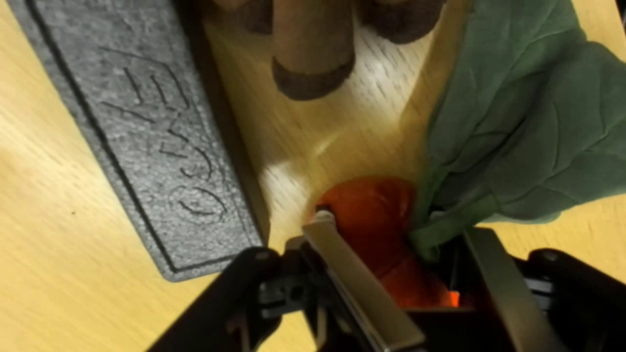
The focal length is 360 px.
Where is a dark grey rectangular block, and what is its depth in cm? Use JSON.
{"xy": [114, 45], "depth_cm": 12.1}
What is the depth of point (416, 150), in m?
0.175
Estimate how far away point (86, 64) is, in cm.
12.3
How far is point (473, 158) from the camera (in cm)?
15.8
